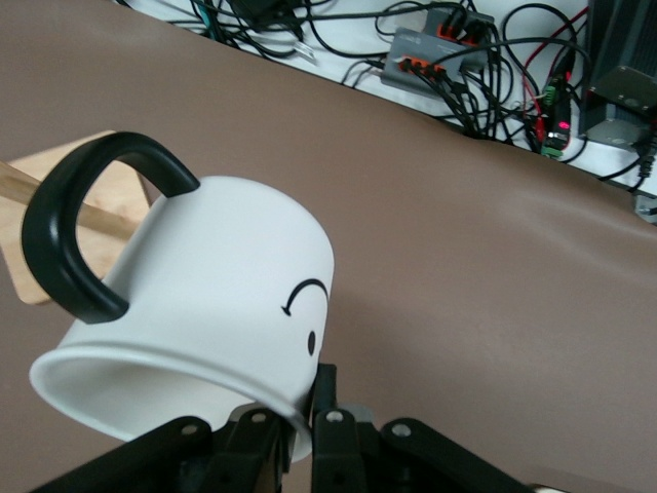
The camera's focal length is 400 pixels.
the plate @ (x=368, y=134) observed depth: plate not visible
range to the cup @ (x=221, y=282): 0.13 m
